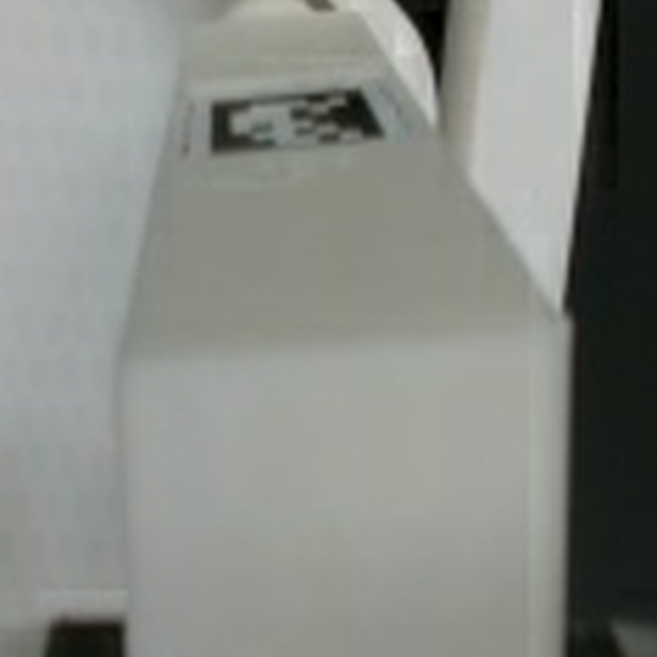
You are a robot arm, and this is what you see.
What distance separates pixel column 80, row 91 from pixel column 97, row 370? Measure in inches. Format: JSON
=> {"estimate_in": 1.4}
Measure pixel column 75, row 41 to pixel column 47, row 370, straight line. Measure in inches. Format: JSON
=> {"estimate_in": 1.6}
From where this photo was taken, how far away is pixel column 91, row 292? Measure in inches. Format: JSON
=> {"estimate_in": 7.5}
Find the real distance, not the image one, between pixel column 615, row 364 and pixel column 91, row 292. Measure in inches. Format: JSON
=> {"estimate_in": 4.7}
